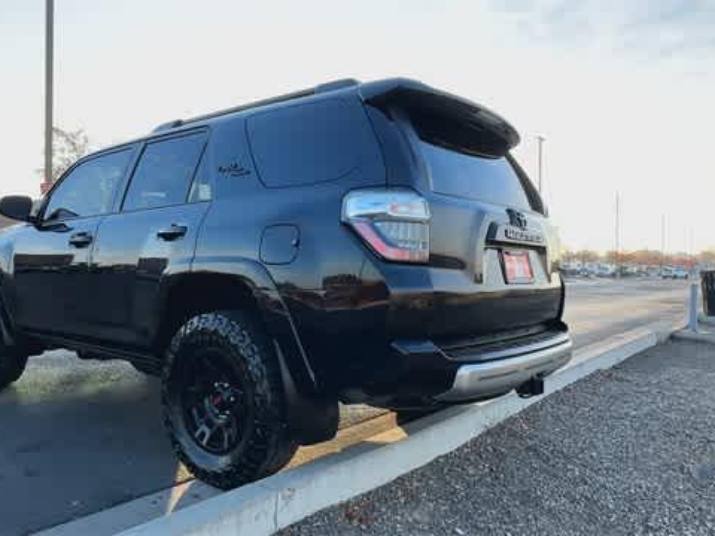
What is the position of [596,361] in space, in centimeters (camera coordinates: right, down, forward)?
(225, 88, 570)

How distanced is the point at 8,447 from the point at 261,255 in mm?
2029

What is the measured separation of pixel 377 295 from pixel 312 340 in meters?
0.35

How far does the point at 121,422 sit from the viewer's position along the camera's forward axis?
394 cm

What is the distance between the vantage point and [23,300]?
165 inches

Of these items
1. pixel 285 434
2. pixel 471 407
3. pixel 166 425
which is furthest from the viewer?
pixel 471 407

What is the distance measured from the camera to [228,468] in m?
2.63

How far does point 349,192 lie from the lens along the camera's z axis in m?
2.43

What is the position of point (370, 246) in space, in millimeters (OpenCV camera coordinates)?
(49, -85, 2335)

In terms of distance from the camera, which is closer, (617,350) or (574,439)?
(574,439)

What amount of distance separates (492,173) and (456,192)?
1.83ft

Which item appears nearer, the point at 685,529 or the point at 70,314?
the point at 685,529

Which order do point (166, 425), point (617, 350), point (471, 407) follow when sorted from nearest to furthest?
1. point (166, 425)
2. point (471, 407)
3. point (617, 350)

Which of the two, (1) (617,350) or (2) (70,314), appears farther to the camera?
(1) (617,350)

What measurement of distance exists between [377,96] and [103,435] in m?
2.66

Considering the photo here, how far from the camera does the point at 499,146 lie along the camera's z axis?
3328 mm

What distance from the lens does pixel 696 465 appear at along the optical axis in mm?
3500

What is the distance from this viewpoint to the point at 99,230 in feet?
12.0

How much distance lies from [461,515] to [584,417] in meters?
1.94

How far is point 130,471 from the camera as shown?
3.05 metres

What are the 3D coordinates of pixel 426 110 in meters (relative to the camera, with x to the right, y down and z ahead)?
(0.32, -0.72, 2.75)

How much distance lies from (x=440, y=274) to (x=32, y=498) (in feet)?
6.91

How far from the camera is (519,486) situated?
3.04m
